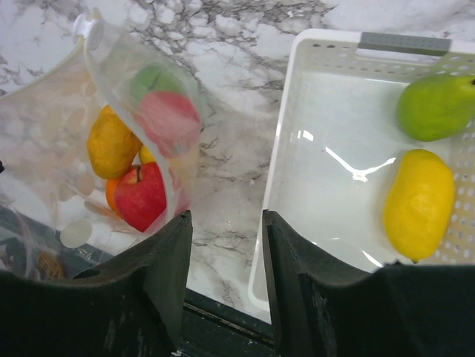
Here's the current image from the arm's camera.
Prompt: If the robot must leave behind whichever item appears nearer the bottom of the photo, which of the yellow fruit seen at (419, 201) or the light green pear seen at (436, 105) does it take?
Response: the light green pear

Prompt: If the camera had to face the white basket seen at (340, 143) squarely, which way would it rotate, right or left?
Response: right

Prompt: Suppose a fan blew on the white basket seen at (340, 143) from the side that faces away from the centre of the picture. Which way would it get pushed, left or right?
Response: left

